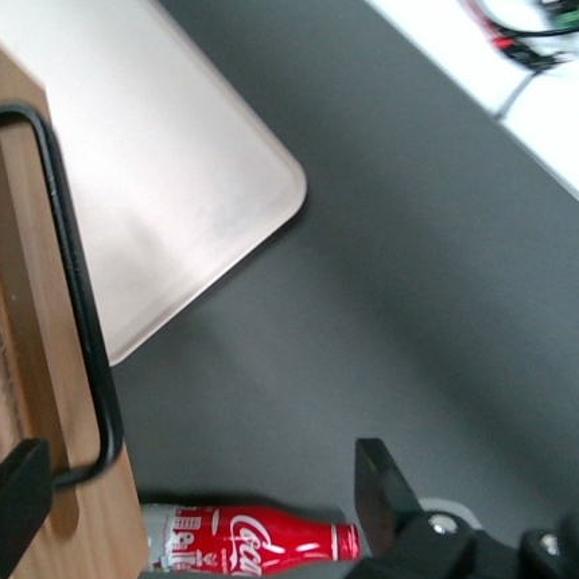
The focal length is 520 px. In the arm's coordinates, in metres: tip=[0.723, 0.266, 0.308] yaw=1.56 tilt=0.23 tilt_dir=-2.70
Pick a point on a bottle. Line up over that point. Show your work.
Bottle: pixel (233, 539)
Spot straight below the gripper: (257, 353)
Gap right in the image ≈ -0.019 m
Gap up in the image ≈ -0.146 m
Image right, in the arm's axes = (cos(yaw), sin(yaw)) = (cos(1.56), sin(1.56)) = (0.011, 1.000)
Image up, in the arm's axes = (-sin(yaw), cos(yaw)) = (-1.000, 0.011)
Move = gap right × image right + gap up × image up = -0.019 × (0.011, 1.000) + (-0.146) × (-1.000, 0.011) = (0.146, -0.021) m
Goal = tip + move = (0.723, 0.266) + (0.146, -0.021) = (0.869, 0.245) m
Distance to move = √(0.146² + (-0.021)²) = 0.148 m
Lined up already (within 0.02 m)? 0.148 ≥ 0.02, so no
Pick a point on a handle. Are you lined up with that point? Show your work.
Handle: pixel (0, 115)
Spot straight below the gripper: (257, 353)
Gap right in the image ≈ -0.076 m
Gap up in the image ≈ 0.115 m
Image right, in the arm's axes = (cos(yaw), sin(yaw)) = (cos(1.56), sin(1.56)) = (0.011, 1.000)
Image up, in the arm's axes = (-sin(yaw), cos(yaw)) = (-1.000, 0.011)
Move = gap right × image right + gap up × image up = -0.076 × (0.011, 1.000) + 0.115 × (-1.000, 0.011) = (-0.116, -0.075) m
Goal = tip + move = (0.723, 0.266) + (-0.116, -0.075) = (0.607, 0.191) m
Distance to move = √((-0.116)² + (-0.075)²) = 0.138 m
Lined up (within 0.02 m)? 0.138 ≥ 0.02, so no
